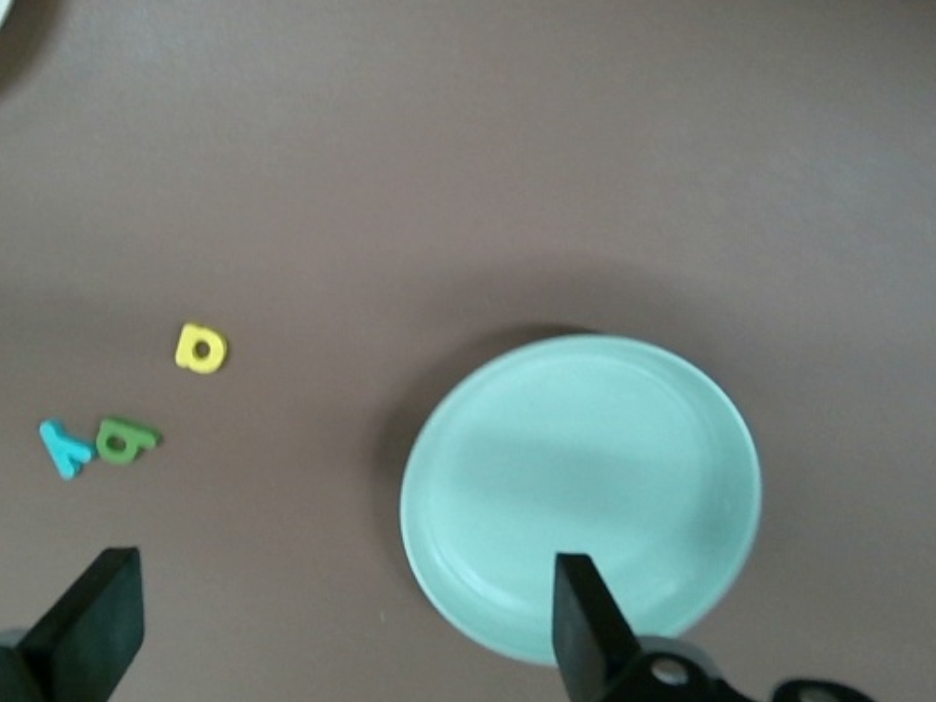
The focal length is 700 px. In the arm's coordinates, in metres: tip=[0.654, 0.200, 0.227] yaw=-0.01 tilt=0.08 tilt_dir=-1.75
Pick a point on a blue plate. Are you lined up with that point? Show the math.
Blue plate: at (595, 445)
Going straight down, the gripper lands at: (381, 341)
Offset right in the image ≈ 0.121 m
Offset up in the image ≈ -0.061 m
Image right, in the arm's axes = (cos(yaw), sin(yaw)) = (cos(-0.01), sin(-0.01)) = (1.000, -0.010)
Image up, in the arm's axes = (-sin(yaw), cos(yaw)) = (0.010, 1.000)
Move = offset right × image right + offset up × image up = 0.121 × (1.000, -0.010) + (-0.061) × (0.010, 1.000) = (0.120, -0.062) m
New position = tip + move = (0.654, 0.200) + (0.120, -0.062) = (0.774, 0.138) m
Distance to move = √(0.120² + (-0.062)²) = 0.135 m
Lined up (within 0.02 m)? 0.135 ≥ 0.02, so no
